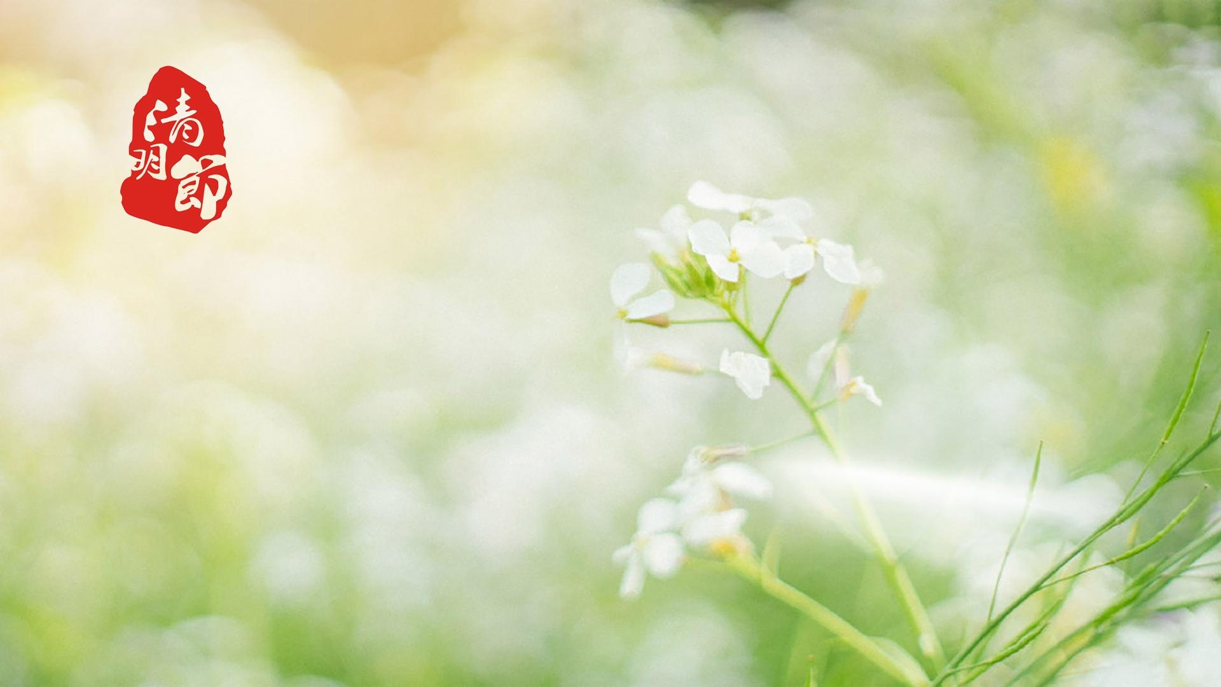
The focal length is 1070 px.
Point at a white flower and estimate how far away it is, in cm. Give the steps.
Location: (750, 205)
Endpoints: (687, 193), (811, 217)
Size in the image = √((811 - 687)² + (217 - 193)²) = 126 px
Actual size ≈ 2.2 cm
Depth = focal length · actual size / size in the image = 1070 · 2.2 / 126 = 18.7 cm
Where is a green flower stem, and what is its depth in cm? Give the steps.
Location: (861, 509)
Endpoints: (724, 303), (944, 660)
Size in the image = √((944 - 724)² + (660 - 303)²) = 419 px
Actual size ≈ 7.4 cm
Depth = focal length · actual size / size in the image = 1070 · 7.4 / 419 = 18.9 cm
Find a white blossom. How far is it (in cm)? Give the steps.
Location: (651, 546)
Endpoints: (629, 598), (671, 500)
Size in the image = √((671 - 629)² + (598 - 500)²) = 107 px
Actual size ≈ 2.0 cm
Depth = focal length · actual size / size in the image = 1070 · 2.0 / 107 = 20.0 cm
